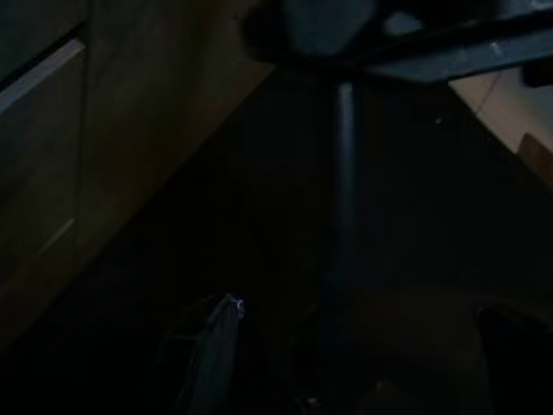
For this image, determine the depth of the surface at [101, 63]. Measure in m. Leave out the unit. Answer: 0.29
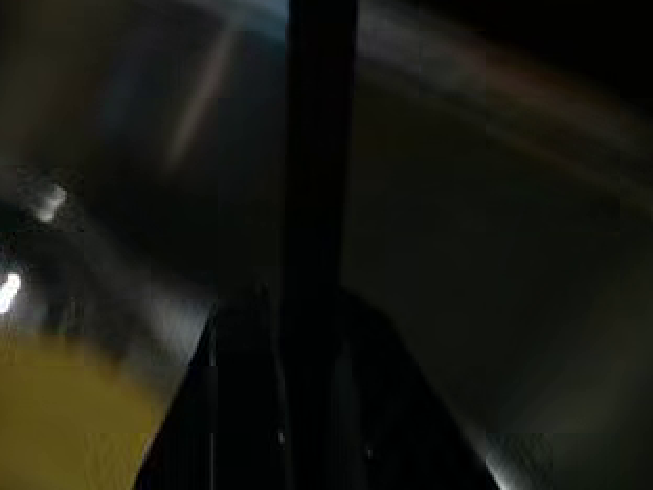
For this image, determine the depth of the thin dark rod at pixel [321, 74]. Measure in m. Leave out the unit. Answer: 0.08
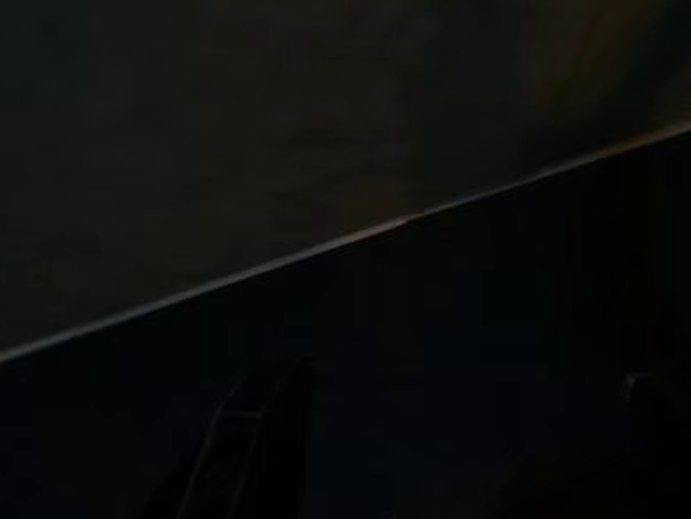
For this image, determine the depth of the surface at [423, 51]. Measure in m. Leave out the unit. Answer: 0.37
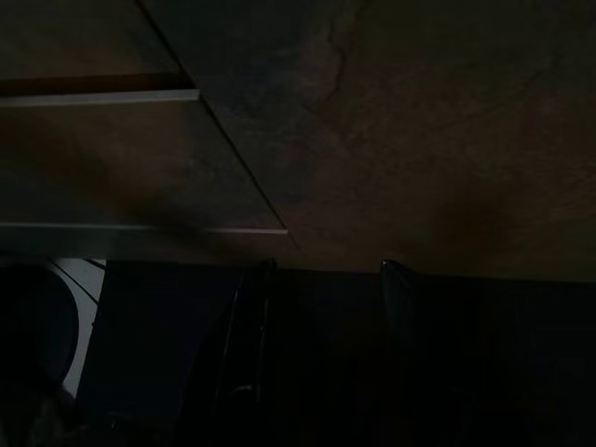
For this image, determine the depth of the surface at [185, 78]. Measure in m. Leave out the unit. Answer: 0.17
